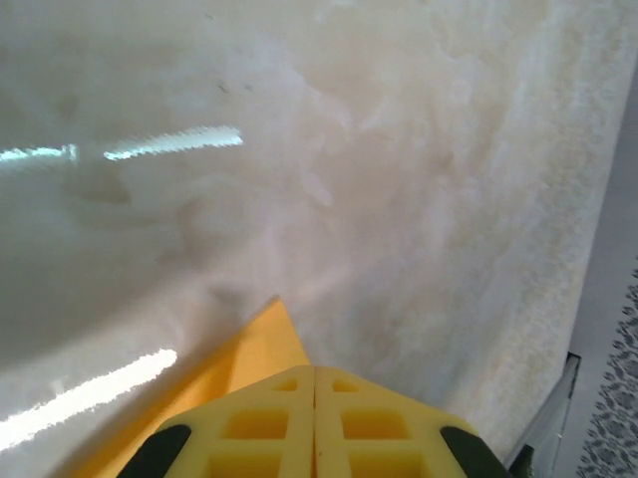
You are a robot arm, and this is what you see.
[request] Is point <357, 176> nearer than 8 inches to the camera or not?
[reply] yes
[request] So which is further, point <286, 256> or point <89, 255>?
[reply] point <286, 256>
[request] I want to know how far point <321, 370> is from the camera.
[reply] 3.4 inches
